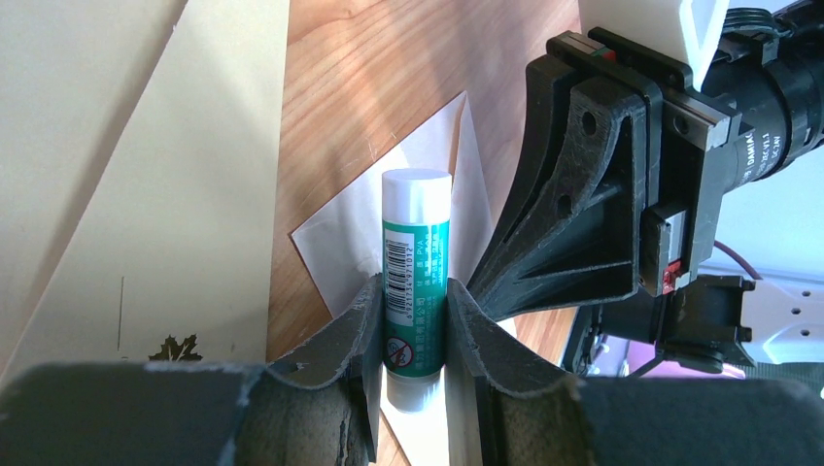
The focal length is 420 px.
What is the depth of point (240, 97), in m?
0.099
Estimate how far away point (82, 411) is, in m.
0.031
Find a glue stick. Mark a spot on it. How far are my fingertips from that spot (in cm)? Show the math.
Where the fingertips would meet: at (415, 286), depth ~ 14.9 cm
Glue stick: at (416, 188), depth ~ 10.8 cm
Forward = object depth - fingertip depth = 10.8 - 14.9 = -4.1 cm
Right of the fingertips ~ 0.1 cm
Down from the fingertips ~ -3.0 cm
Straight-line distance = sqrt(forward**2 + right**2 + down**2) = sqrt((-4.1)**2 + 0.1**2 + (-3.0)**2) = 5.1 cm
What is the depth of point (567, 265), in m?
0.181
